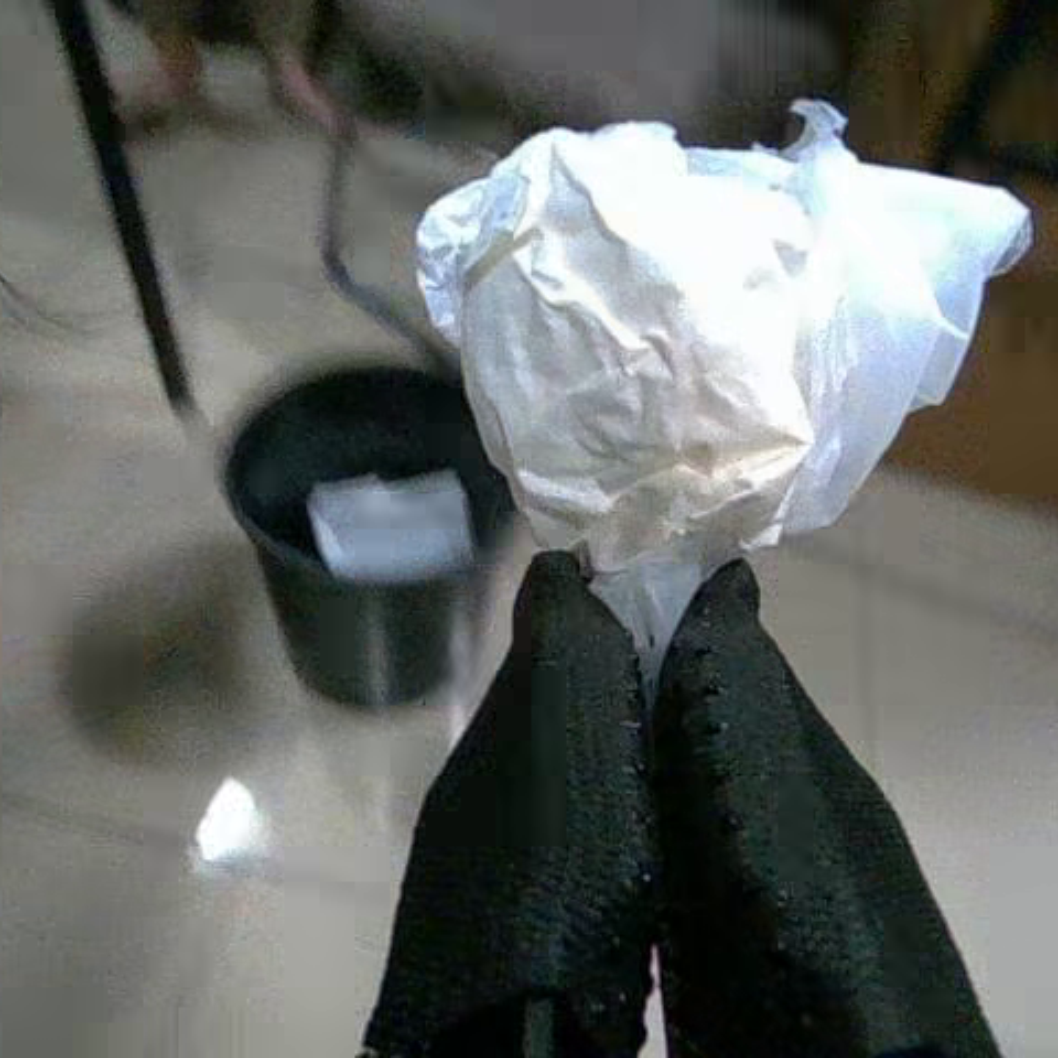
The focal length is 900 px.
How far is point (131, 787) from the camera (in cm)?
76.4
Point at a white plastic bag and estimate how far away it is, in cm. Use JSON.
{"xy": [702, 336], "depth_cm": 8.0}
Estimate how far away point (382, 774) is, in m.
0.788
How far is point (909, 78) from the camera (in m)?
0.954
